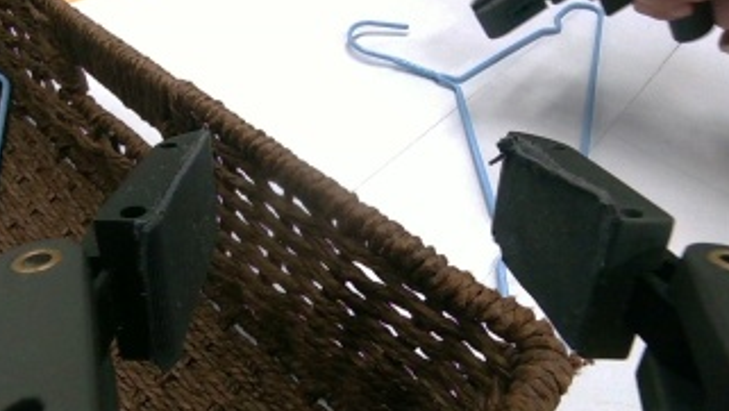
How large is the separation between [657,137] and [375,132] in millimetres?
213

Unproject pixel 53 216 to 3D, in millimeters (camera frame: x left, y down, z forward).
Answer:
(167, 6, 251)

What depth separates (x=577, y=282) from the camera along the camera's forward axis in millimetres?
89

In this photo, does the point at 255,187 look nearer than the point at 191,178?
No

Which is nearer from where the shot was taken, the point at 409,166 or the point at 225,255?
the point at 225,255

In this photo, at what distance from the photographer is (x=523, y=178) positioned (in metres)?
0.11

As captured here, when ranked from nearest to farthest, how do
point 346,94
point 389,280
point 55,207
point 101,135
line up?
point 389,280
point 101,135
point 55,207
point 346,94

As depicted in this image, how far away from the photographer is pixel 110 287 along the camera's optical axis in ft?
0.25

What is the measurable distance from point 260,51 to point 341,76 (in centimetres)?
6.9

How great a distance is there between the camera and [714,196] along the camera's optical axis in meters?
0.35

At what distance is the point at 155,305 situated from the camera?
0.254 ft

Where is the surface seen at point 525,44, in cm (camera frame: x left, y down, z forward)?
(-14.0, -14.1, 44.6)

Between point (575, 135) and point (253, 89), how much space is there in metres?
0.24

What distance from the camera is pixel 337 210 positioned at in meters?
0.14

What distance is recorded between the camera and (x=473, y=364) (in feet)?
0.44

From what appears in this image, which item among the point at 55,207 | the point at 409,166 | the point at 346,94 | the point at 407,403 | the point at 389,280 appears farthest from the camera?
the point at 346,94

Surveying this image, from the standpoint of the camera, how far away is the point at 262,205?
17.0 centimetres

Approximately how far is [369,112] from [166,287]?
0.949 feet

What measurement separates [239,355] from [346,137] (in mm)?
166

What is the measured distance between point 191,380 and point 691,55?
49.9 centimetres

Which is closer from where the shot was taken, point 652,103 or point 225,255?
point 225,255

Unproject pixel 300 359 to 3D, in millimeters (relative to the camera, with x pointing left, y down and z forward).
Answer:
(28, 66, 209)

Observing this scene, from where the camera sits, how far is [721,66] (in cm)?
46.1
